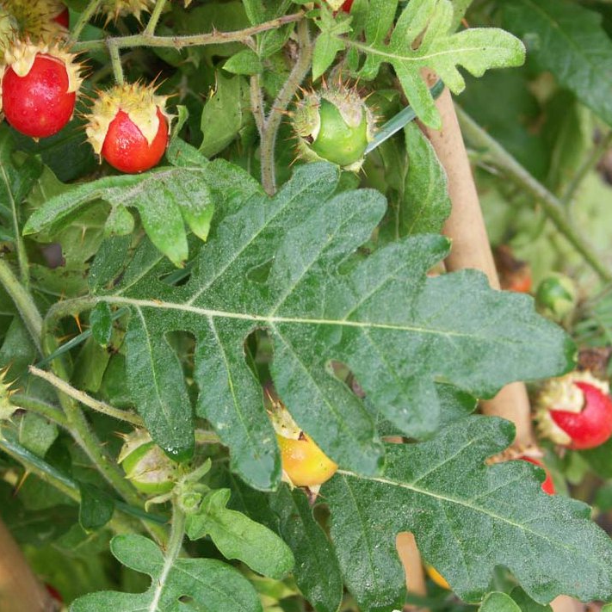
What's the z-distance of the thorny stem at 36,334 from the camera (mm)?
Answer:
326 millimeters.
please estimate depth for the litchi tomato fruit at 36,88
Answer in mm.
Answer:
301 millimeters.
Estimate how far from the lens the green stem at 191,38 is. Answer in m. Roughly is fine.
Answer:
0.31 meters.
